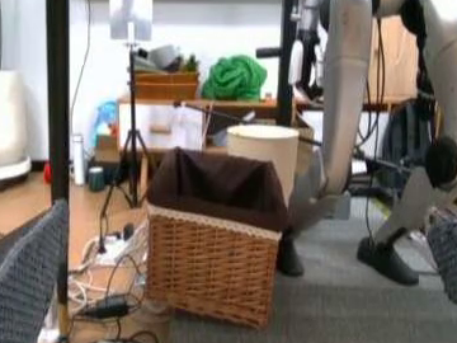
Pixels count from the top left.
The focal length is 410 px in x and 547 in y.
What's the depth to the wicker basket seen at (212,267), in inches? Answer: 37.0 inches
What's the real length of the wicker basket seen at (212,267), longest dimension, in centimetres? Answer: 28.8 centimetres
